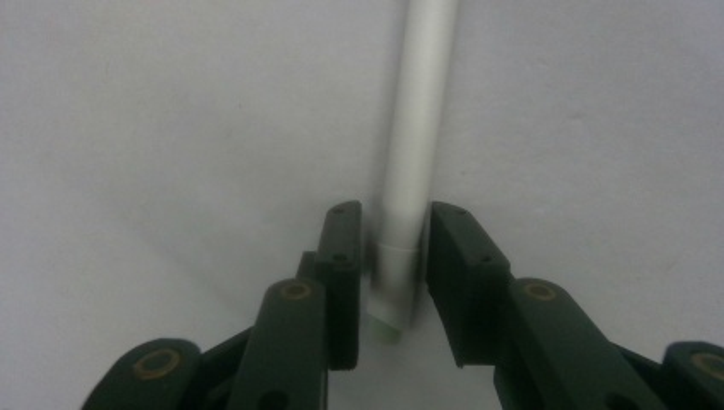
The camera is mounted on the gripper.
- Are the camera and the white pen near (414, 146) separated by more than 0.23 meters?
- no
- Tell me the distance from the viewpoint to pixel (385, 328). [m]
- 0.096 meters
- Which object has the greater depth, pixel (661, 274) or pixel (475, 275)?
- pixel (661, 274)
